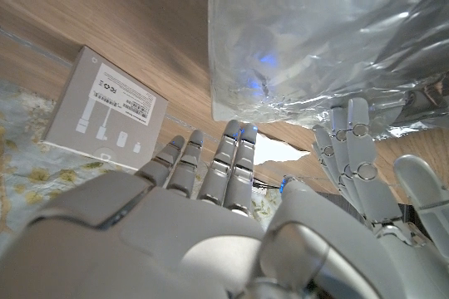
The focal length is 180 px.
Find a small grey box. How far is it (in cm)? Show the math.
Location: (106, 103)
Edges: (94, 156), (125, 72)
Apparent size = √((125 - 94)² + (156 - 72)²) = 90 px
Physical size ≈ 9.9 cm
Distance = focal length · physical size / apparent size = 180 · 9.9 / 90 = 19.8 cm
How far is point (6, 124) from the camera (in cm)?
37.9
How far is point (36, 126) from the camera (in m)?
0.405
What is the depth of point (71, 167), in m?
0.431
